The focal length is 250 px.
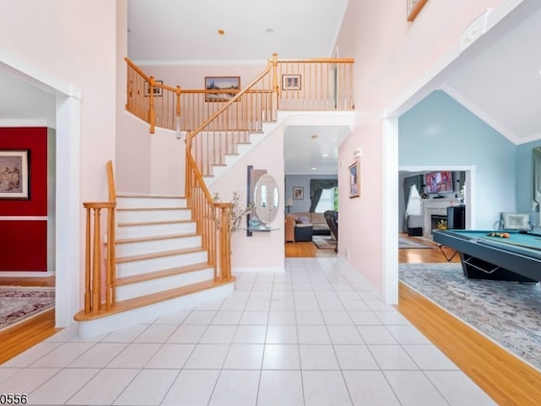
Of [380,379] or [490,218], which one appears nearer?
[380,379]

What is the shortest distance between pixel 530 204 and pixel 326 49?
19.6 ft

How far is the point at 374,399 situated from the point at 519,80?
5.54 metres

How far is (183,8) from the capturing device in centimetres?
502

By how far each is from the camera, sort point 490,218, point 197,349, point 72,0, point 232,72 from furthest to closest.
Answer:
point 232,72 > point 490,218 > point 72,0 > point 197,349

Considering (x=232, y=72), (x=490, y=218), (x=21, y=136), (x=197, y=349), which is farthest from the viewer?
(x=232, y=72)

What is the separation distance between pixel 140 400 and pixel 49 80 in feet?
9.00

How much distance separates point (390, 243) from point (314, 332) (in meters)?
1.42

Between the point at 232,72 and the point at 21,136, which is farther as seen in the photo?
the point at 232,72

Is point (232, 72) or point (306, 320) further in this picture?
point (232, 72)

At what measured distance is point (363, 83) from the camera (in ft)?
12.7

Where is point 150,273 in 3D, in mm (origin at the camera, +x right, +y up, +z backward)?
(-1454, -853, -3073)

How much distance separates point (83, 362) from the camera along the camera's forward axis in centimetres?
199

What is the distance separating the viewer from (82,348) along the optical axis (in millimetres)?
2178

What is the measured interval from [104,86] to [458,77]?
242 inches

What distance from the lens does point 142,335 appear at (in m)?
2.37

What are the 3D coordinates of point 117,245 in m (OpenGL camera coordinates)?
(-1.80, -0.50, -3.01)

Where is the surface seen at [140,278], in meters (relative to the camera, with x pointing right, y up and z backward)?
(-1.46, -0.86, -2.87)

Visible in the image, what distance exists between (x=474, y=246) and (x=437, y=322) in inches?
46.2

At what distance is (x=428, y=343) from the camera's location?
211 centimetres

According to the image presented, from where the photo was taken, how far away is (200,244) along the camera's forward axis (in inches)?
146

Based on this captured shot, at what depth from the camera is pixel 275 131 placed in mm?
4514

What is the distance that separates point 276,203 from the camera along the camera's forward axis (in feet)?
15.0
